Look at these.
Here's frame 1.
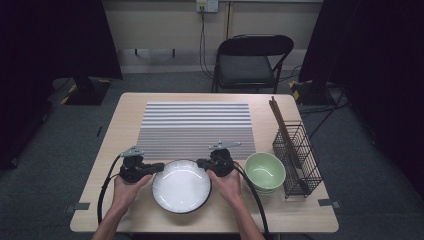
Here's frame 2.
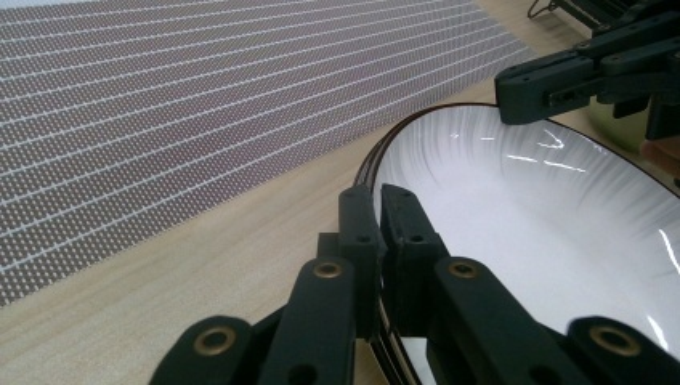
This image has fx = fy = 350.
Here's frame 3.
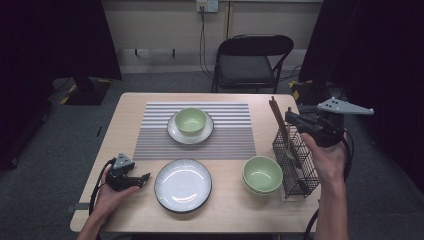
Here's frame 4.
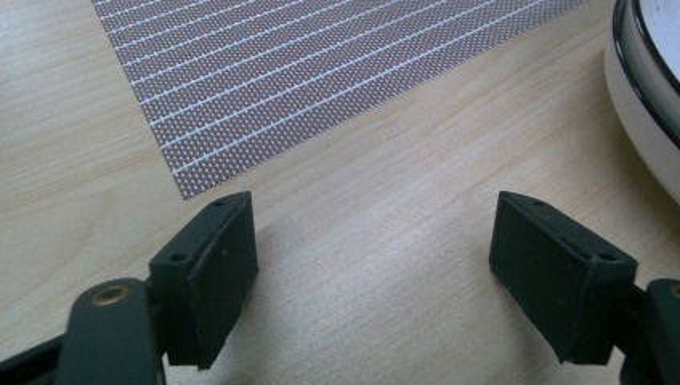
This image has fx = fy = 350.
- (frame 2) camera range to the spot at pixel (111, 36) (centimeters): 18.8
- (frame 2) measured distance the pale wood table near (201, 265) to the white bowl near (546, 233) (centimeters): 17.7
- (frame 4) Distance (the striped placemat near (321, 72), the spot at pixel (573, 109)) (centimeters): 10.2
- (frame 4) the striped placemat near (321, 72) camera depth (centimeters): 14.5
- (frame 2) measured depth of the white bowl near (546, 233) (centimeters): 19.1
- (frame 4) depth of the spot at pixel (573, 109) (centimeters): 13.7
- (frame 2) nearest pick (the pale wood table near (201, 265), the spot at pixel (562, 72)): pale wood table near (201, 265)
